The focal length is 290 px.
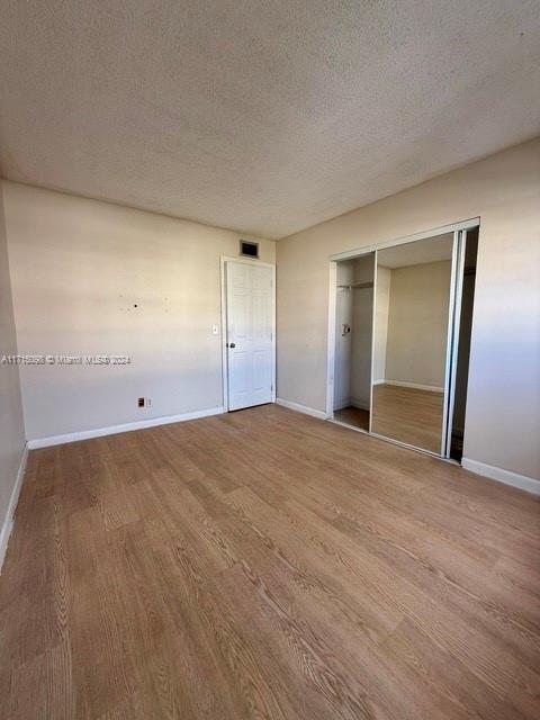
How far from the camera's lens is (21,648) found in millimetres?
1144

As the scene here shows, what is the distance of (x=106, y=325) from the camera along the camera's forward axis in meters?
3.26

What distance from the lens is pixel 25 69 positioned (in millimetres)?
1521

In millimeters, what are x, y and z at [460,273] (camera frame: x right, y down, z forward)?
(1670, -754, 2537)

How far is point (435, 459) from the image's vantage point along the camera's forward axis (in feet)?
9.04

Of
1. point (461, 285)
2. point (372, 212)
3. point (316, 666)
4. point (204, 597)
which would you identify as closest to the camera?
point (316, 666)

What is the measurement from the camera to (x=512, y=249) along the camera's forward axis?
87.4 inches

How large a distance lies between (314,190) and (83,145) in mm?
1973

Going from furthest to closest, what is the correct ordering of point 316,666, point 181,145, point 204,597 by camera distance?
point 181,145 → point 204,597 → point 316,666

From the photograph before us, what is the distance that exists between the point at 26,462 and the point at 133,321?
1.71 metres

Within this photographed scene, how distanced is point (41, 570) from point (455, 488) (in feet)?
9.04

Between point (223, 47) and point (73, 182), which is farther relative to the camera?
point (73, 182)

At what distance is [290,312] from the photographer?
172 inches

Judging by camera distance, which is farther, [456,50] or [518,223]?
[518,223]

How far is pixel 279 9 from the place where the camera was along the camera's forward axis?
49.3 inches

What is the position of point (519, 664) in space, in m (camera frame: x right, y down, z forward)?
(0.94, 1.15, 1.09)

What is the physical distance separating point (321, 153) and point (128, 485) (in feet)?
9.93

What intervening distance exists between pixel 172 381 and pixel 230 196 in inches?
90.1

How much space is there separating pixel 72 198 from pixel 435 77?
128 inches

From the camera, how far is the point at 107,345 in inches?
129

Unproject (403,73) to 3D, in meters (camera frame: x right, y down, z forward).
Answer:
(0.71, -1.53, 1.55)

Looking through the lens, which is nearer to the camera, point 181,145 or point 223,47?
point 223,47

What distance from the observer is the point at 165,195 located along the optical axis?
297 cm
